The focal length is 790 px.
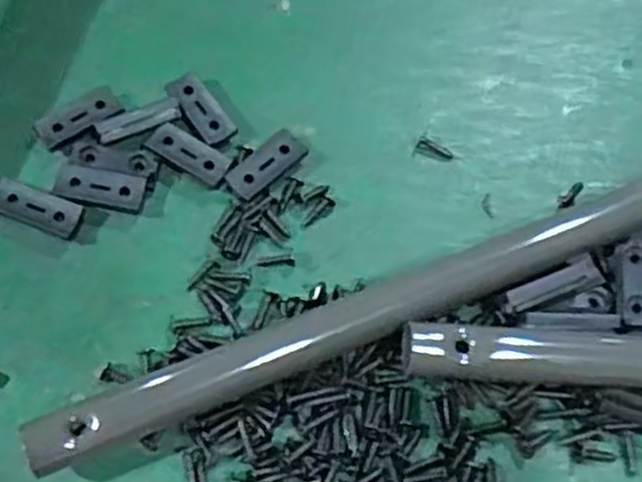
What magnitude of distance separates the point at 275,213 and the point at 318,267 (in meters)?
0.028

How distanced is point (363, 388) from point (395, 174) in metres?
0.093

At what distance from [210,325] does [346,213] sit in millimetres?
72

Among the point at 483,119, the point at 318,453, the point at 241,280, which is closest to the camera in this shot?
the point at 318,453

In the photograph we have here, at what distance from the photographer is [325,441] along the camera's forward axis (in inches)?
11.11

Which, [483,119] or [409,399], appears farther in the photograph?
[483,119]

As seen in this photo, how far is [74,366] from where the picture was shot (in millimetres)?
287

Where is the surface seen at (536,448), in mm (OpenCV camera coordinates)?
(79, 76, 291)

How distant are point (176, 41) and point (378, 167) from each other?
0.103 m

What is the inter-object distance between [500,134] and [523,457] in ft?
0.451

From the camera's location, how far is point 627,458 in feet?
0.958

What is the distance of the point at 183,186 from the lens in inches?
12.56

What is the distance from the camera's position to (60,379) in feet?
0.934

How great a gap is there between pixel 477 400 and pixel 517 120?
128 mm

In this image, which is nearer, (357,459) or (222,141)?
(357,459)

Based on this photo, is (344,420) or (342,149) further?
(342,149)

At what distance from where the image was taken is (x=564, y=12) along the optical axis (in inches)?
14.75

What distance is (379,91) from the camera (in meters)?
0.348

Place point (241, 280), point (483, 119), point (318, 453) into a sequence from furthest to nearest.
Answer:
point (483, 119) > point (241, 280) > point (318, 453)

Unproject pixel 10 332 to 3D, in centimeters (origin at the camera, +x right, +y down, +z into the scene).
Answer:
(-11.6, 3.4, 28.9)

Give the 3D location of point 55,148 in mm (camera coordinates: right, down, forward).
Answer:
(-108, -38, 315)

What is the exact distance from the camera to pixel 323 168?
329 mm

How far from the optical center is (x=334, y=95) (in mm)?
345
